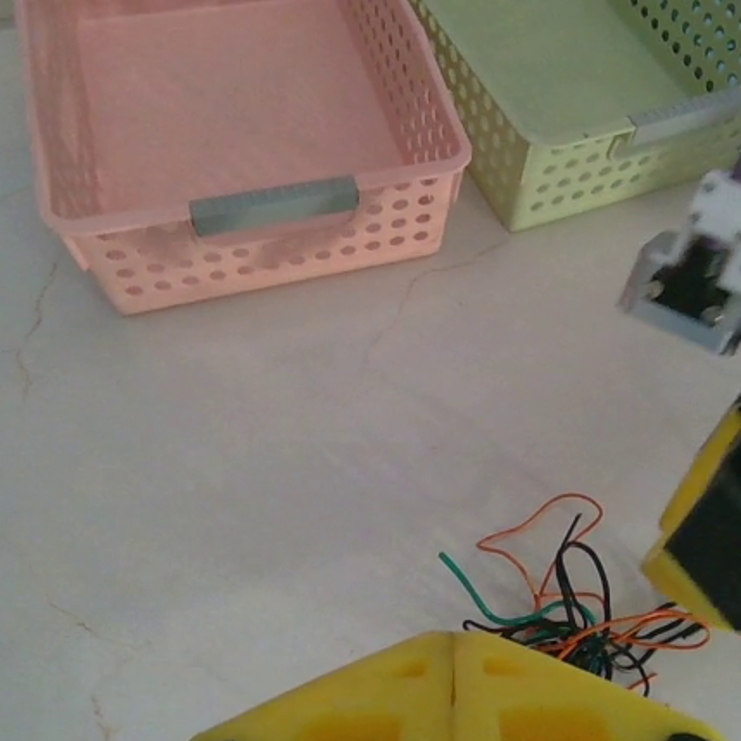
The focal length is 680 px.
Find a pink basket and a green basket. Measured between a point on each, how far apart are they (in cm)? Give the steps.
Pink basket: pixel (230, 145), depth ≈ 44.1 cm
Green basket: pixel (595, 102), depth ≈ 49.4 cm
Gap in the image plane ≈ 25.5 cm
Depth gap = 49.4 − 44.1 = 5.3 cm
Straight-line distance = √(gap in the image plane² + depth gap²) = √(25.5² + 5.3²) = 26.0 cm
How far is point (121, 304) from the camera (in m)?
0.367
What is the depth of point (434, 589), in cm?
32.8
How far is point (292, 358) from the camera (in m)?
0.379
